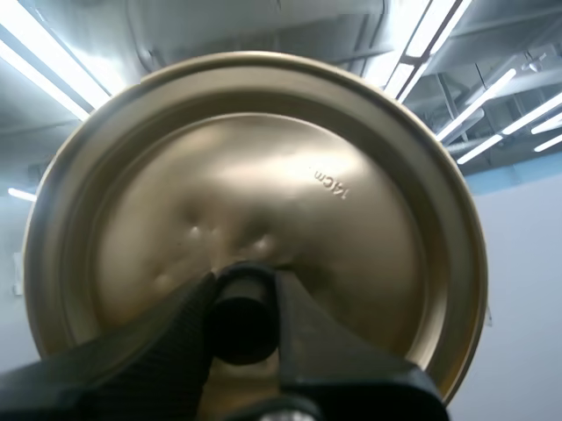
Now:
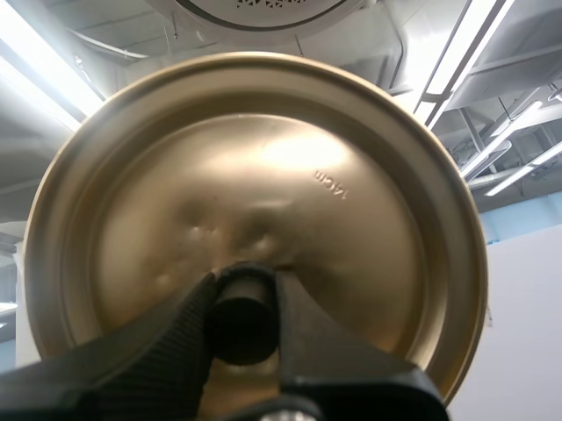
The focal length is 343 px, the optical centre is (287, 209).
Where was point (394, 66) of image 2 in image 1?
[375, 24]
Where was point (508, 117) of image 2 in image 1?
[483, 86]
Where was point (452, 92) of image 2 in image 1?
[431, 56]
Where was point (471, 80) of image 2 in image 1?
[451, 44]
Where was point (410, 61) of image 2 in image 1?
[391, 20]
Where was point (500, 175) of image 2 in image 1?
[470, 144]
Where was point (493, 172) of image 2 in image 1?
[464, 140]
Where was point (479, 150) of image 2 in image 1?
[452, 117]
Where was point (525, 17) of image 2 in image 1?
out of view
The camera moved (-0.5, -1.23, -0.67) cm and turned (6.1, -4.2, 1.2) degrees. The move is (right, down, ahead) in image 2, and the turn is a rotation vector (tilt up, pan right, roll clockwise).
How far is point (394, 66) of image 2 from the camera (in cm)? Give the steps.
In image 1: (375, 24)
Lens distortion: small
Corrected for the turn = (375, 24) rotated by (-6.1, 4.2, -1.2) degrees = (394, 64)
Shift in y = 64 - 66 = -2 px, too small to triangulate
Depth by eye ≈ 195.7 cm
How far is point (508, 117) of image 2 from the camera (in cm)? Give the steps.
In image 1: (483, 86)
Lens distortion: small
Corrected for the turn = (483, 86) rotated by (-6.1, 4.2, -1.2) degrees = (508, 117)
Shift in x = 508 - 508 = 0 px, too small to triangulate
Depth by eye ≈ 356.9 cm
